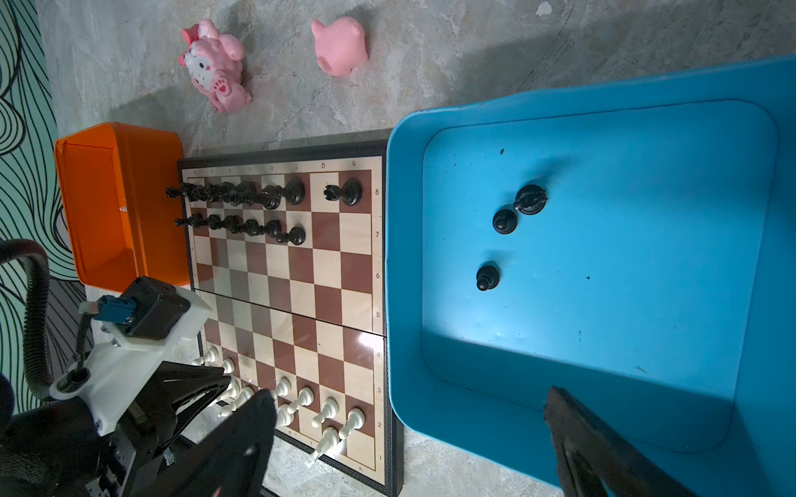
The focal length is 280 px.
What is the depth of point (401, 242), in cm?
18.4
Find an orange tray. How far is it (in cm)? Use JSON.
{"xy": [100, 194], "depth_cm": 40.8}
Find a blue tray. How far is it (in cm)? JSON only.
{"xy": [639, 306], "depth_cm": 16.4}
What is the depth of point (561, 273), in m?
0.179
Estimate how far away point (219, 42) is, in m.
0.251
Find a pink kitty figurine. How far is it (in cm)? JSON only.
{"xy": [214, 56], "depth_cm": 24.8}
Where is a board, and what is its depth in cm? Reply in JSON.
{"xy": [294, 323], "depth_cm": 27.4}
